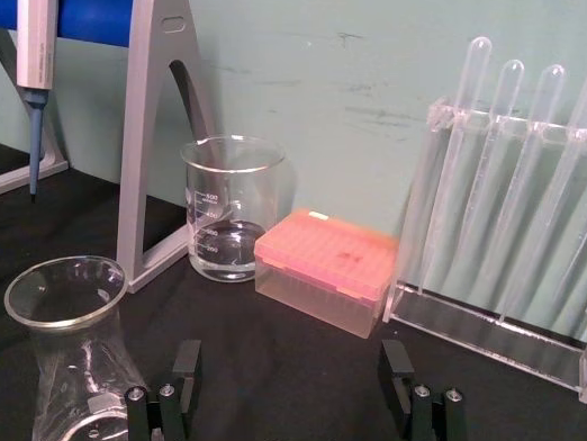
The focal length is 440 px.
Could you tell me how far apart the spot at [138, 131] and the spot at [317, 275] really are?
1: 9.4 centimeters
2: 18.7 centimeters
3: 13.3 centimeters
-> 2
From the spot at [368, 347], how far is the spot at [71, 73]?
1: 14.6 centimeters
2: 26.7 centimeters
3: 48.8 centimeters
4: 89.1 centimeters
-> 3
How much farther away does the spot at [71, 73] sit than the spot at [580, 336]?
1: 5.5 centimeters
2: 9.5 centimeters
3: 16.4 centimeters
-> 3
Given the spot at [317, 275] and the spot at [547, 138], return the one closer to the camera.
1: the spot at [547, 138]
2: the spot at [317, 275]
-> 1
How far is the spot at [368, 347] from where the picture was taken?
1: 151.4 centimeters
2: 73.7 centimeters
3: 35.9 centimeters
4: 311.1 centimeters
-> 3
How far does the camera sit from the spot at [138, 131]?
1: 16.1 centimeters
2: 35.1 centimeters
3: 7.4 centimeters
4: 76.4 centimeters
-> 2
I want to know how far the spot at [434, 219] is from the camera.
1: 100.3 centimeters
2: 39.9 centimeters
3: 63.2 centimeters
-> 2
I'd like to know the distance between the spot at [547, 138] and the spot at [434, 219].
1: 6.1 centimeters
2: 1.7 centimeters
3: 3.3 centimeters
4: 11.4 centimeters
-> 4
